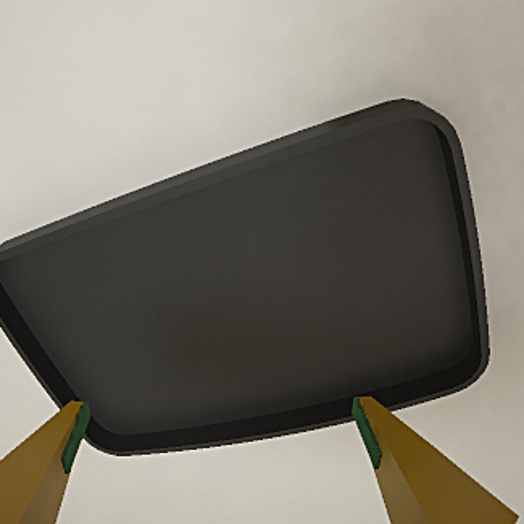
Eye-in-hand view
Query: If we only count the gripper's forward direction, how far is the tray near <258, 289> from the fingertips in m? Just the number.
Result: 0.061
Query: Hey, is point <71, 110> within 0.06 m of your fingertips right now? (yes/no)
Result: No
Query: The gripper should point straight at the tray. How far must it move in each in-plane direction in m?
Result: right: 0.019, up: 0.026
